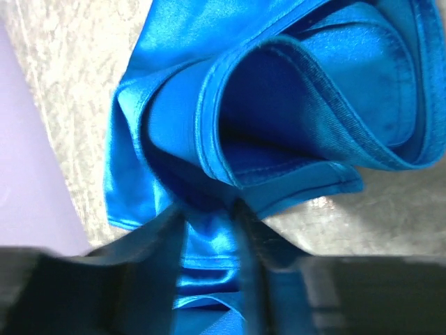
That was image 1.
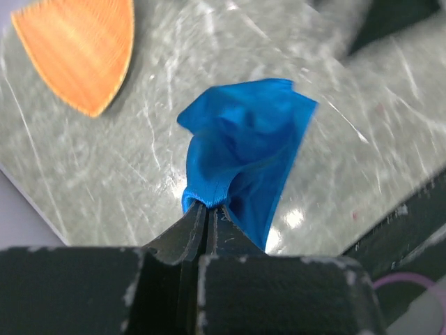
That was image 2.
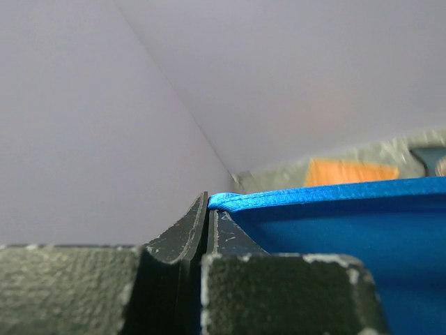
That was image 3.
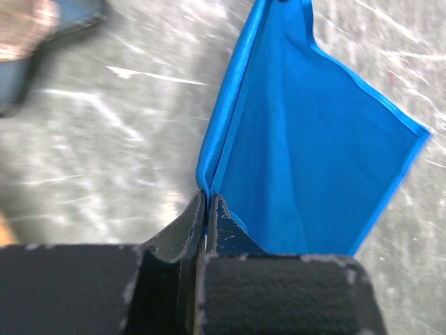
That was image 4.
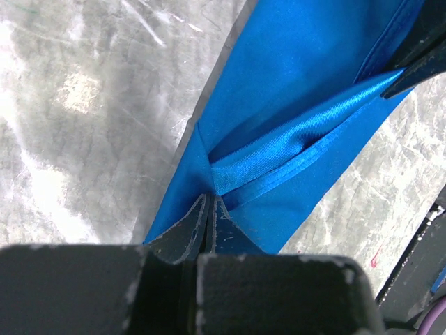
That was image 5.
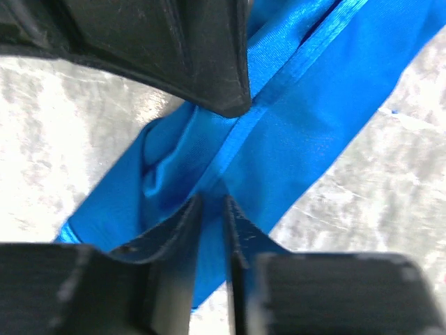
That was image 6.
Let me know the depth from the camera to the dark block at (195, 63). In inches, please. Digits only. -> 4.2
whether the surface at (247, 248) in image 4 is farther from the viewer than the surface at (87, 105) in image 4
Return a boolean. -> false
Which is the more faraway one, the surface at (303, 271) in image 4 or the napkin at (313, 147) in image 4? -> napkin at (313, 147) in image 4
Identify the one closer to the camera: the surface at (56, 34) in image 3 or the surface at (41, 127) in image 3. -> surface at (41, 127) in image 3
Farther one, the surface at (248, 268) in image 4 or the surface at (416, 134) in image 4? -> surface at (416, 134) in image 4
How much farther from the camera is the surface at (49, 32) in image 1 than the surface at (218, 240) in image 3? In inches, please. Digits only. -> 8.9
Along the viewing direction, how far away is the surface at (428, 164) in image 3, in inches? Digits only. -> 24.9
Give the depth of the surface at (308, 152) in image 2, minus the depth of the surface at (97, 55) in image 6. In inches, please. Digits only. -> 13.9
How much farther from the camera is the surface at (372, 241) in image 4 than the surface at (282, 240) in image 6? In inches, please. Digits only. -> 4.5
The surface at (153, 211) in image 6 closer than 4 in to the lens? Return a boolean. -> false
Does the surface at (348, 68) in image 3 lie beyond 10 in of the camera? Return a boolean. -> true
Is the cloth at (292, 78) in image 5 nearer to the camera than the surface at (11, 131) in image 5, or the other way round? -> surface at (11, 131) in image 5
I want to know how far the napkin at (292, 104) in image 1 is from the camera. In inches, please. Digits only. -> 3.5
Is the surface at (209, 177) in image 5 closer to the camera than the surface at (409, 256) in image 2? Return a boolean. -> true
